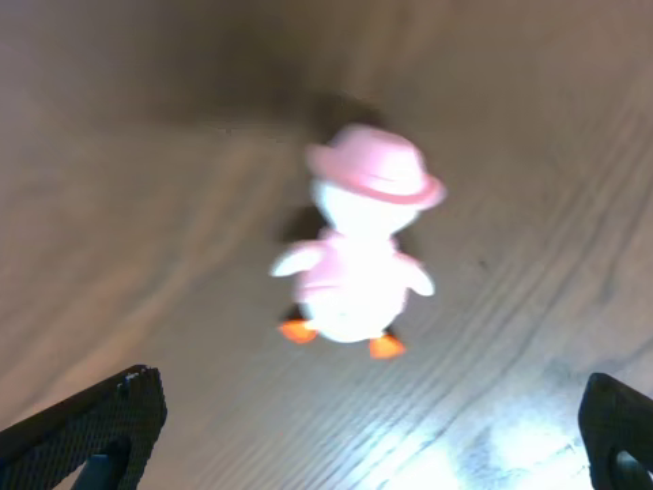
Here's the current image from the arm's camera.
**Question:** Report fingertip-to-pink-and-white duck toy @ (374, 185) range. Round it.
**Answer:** About 12 centimeters from the pink-and-white duck toy @ (374, 185).

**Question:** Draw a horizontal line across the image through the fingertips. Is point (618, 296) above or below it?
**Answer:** Point (618, 296) appears above the fingertips in the image.

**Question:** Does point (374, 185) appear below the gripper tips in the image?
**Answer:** No.

